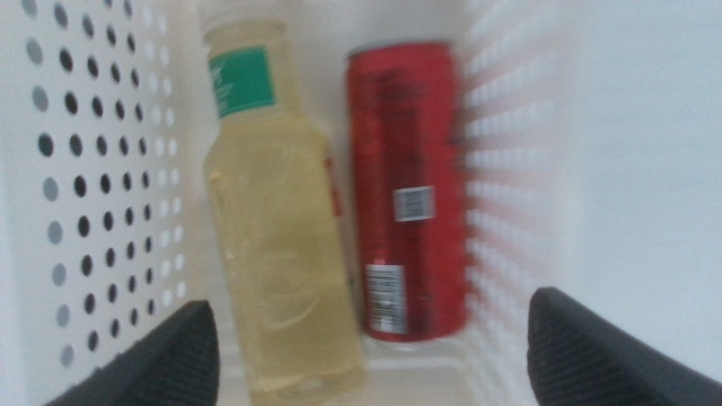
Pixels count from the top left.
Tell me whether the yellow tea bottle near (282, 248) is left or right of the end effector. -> Should be left.
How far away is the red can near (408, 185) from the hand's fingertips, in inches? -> 4.7 inches away.
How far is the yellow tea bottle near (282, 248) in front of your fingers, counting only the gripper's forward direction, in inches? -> Roughly 3.9 inches ahead of the tips.
